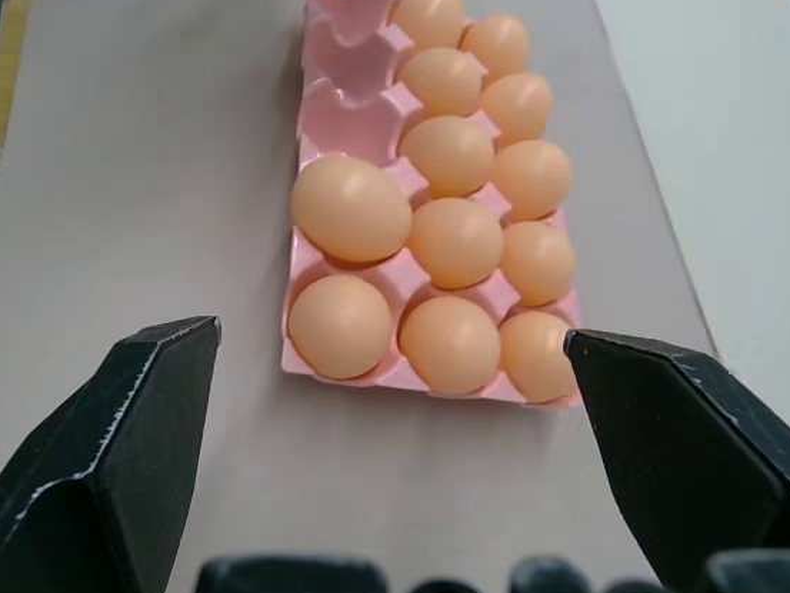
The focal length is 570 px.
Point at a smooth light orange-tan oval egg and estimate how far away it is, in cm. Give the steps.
Position in the image: (446, 147)
Opposite edges: (426, 120), (479, 188)
Apparent size = sqrt((479 - 426)^2 + (188 - 120)^2) = 86 px
Actual size ≈ 4.0 cm
Depth = focal length * actual size / apparent size = 570 * 4.0 / 86 = 26.5 cm
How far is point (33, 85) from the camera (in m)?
0.238
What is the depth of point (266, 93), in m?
0.284
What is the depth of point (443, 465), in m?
0.234
